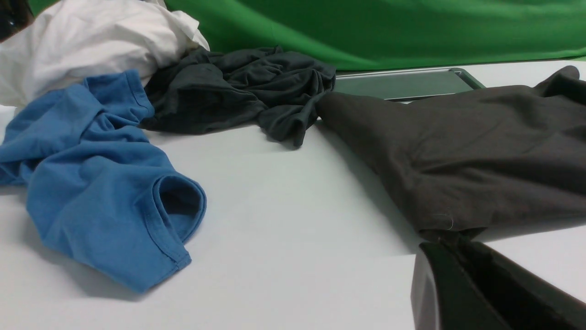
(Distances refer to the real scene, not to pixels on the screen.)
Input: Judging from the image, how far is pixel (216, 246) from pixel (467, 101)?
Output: My estimate is 368mm.
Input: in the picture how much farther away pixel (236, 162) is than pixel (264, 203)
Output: That's about 62mm.
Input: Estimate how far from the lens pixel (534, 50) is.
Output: Looks like 656mm.
